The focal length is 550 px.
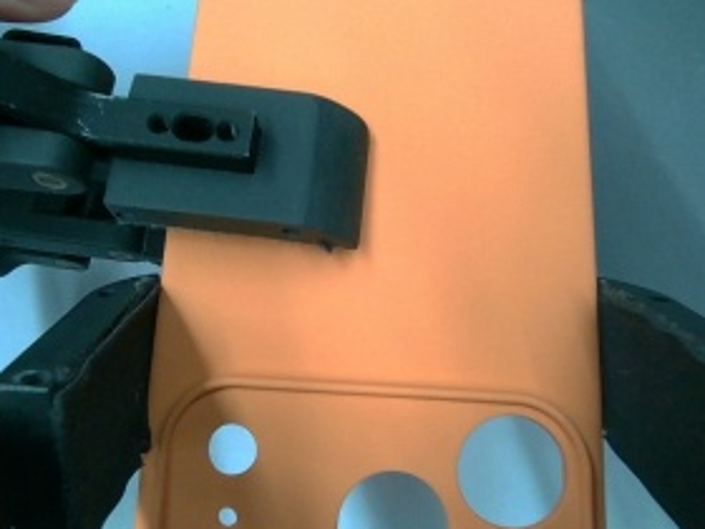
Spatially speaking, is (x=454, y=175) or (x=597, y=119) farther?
(x=597, y=119)

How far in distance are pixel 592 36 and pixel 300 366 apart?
0.192 meters

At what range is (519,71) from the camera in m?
0.092

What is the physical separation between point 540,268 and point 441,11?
0.153ft

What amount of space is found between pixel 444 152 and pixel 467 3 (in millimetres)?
28

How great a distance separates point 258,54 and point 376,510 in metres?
0.132

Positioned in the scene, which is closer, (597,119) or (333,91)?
(333,91)

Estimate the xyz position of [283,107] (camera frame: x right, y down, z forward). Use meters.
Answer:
(-0.011, -0.024, 0.084)

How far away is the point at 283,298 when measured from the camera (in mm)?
82

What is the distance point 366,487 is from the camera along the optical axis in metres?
0.165

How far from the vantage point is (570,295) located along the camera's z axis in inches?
3.33

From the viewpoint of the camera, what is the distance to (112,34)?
8.91 inches

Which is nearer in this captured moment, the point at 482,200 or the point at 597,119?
the point at 482,200

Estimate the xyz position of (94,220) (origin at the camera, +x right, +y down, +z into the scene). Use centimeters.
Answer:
(-5.1, -0.9, 10.4)

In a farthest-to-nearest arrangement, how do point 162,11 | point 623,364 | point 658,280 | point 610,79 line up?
point 162,11
point 610,79
point 658,280
point 623,364

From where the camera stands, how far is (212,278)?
0.271 ft

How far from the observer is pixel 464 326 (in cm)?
8.2

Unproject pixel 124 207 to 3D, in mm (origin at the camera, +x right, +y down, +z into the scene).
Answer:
(-35, -9, 81)

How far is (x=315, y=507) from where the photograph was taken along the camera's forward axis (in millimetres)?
76

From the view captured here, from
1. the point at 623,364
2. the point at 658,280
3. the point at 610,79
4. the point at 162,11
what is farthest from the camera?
the point at 162,11

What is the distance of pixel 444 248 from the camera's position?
0.278 feet

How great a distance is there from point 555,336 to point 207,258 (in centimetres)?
5.3
